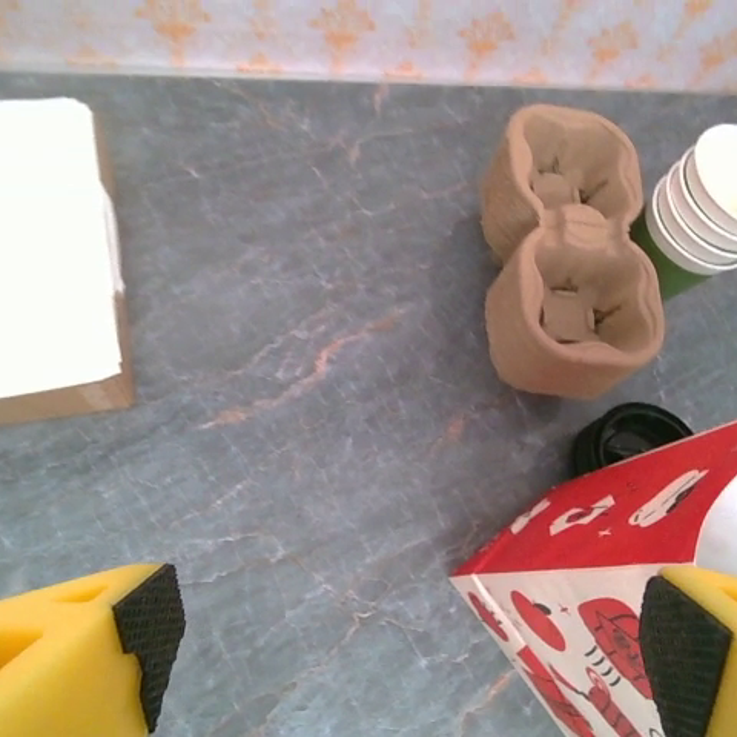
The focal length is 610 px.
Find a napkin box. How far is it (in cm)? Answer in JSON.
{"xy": [13, 261], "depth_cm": 36.8}
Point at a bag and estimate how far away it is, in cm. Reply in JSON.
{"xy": [611, 555], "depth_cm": 23.8}
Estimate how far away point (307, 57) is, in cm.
56.1
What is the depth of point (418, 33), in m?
0.56
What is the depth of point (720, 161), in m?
0.41
